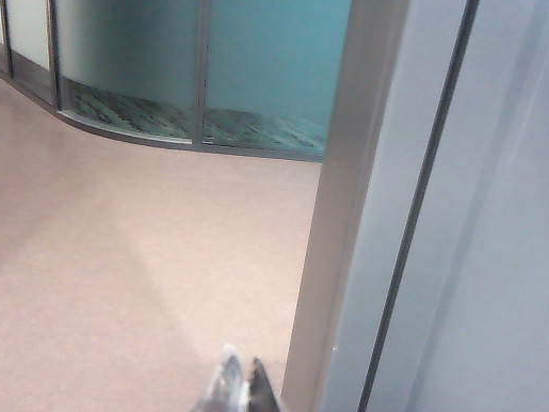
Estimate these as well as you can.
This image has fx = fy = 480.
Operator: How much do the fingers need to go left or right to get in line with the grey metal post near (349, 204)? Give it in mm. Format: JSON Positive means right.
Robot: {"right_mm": 38}
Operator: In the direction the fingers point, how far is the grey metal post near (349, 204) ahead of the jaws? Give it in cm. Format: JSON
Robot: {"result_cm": 13.9}
